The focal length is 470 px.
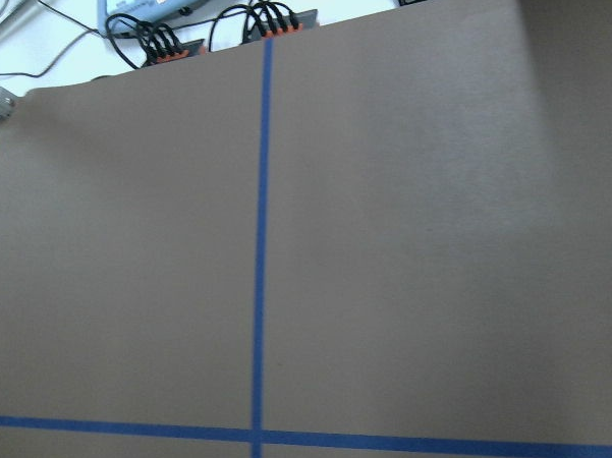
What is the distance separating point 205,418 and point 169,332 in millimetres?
88

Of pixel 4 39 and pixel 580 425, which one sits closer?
pixel 580 425

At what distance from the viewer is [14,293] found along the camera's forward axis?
0.53 metres

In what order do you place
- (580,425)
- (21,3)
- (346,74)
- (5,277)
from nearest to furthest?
(580,425) → (346,74) → (5,277) → (21,3)

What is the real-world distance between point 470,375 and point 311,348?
5.04 inches

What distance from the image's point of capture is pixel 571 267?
353 millimetres

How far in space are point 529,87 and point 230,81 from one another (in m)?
0.30

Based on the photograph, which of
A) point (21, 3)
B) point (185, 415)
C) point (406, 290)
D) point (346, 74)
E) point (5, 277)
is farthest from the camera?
point (21, 3)

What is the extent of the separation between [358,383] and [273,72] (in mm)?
326

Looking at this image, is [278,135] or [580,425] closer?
[580,425]

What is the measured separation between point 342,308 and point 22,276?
1.245 feet

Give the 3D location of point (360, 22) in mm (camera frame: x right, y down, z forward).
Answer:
(57, -214, 485)

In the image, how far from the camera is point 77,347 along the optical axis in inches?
18.86

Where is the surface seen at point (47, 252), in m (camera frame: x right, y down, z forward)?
(-0.295, 0.027, 0.533)

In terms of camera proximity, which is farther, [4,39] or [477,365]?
[4,39]

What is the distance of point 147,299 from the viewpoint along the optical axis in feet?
1.54

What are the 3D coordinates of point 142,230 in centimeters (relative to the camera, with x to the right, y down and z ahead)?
(-17.4, 0.2, 49.7)

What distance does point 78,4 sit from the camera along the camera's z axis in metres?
0.83

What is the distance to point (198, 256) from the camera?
46.4cm

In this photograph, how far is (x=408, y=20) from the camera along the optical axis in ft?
1.52

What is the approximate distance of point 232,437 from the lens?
39.9cm

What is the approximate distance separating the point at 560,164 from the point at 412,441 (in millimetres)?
246

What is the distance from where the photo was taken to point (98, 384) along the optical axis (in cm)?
45.8
